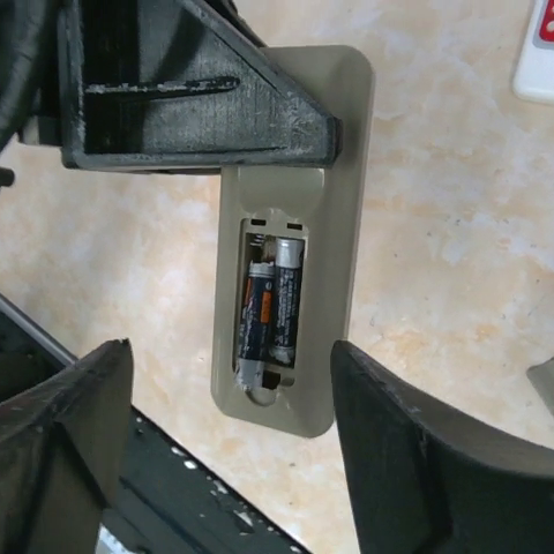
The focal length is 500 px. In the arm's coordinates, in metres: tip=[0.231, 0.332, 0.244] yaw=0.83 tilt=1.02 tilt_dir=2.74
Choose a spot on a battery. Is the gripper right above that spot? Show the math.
Battery: pixel (286, 245)
Where the gripper would land: (264, 344)
Offset right in the picture: about 0.011 m
Offset up in the picture: about 0.033 m
Picture right, in the arm's axes = (cos(yaw), sin(yaw)) = (cos(0.83), sin(0.83)) = (0.675, 0.738)
Picture up, in the arm's axes = (-sin(yaw), cos(yaw)) = (-0.738, 0.675)
Move = offset right * picture right + offset up * picture up = 0.011 * (0.675, 0.738) + 0.033 * (-0.738, 0.675) = (-0.017, 0.030) m
Target = tip + move = (0.231, 0.332) + (-0.017, 0.030) = (0.214, 0.362) m
Length of the move = sqrt((-0.017)^2 + 0.030^2) = 0.034 m
Lined up (within 0.02 m)? 0.034 >= 0.02, so no
